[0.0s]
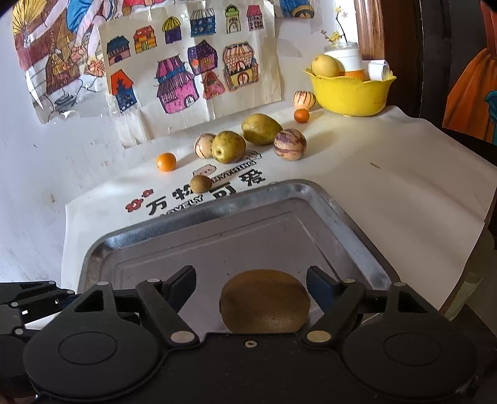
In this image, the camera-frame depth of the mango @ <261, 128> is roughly 37.0 cm.
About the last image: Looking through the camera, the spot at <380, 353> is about 4.5 cm away.
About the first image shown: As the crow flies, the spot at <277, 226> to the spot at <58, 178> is 44.1 cm.
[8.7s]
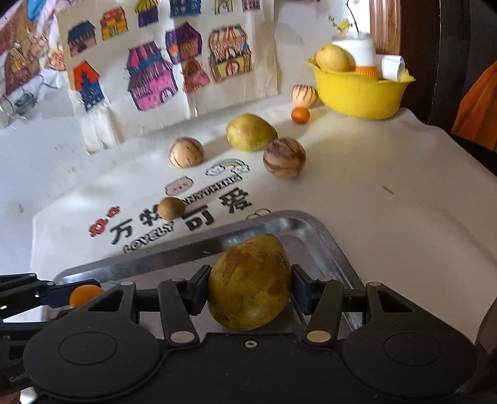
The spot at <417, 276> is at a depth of 17.0 cm.
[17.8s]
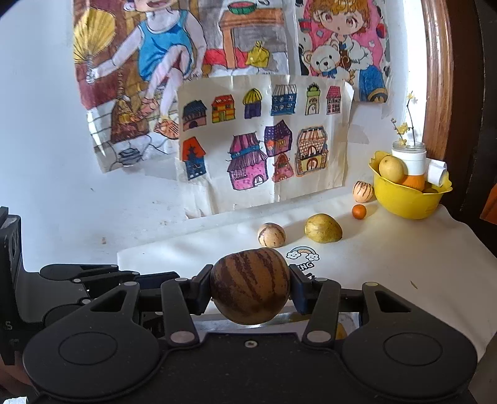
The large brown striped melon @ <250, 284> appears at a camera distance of 10.9 cm.
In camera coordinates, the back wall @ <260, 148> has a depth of 43.0 cm.
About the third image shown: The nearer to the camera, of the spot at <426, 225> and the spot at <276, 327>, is the spot at <276, 327>.
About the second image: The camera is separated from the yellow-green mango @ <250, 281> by 10.9 cm.
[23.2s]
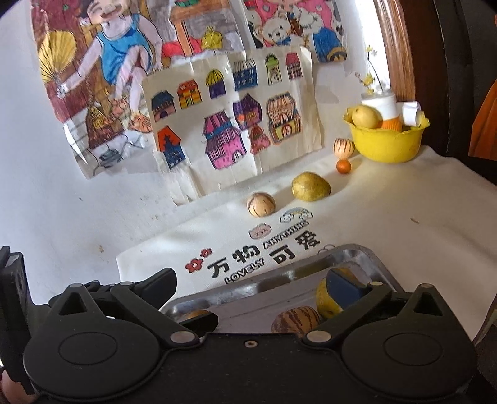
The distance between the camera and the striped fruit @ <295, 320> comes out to 20.5 cm.
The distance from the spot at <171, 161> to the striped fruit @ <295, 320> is 35.4 cm.
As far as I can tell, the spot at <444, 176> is 36.5 cm from the camera.
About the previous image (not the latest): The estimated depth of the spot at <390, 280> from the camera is 32.9 cm.
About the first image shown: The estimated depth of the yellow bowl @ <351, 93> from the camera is 38.2 cm.
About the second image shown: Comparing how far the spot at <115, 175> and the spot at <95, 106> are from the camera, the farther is the spot at <115, 175>.
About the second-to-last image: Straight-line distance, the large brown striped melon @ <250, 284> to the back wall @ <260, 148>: 35.9 cm.
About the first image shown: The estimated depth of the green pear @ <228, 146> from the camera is 33.4 cm.
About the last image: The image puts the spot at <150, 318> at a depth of 6.1 cm.
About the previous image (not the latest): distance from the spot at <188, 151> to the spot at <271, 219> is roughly 22.5 cm
